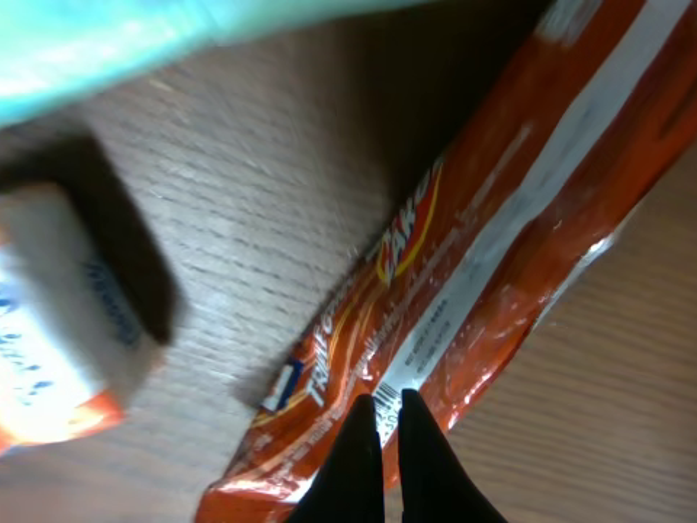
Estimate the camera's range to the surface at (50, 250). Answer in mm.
100
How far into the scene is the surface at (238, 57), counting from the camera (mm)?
101
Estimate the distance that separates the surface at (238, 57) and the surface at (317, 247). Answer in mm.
47
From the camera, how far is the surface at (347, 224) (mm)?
118
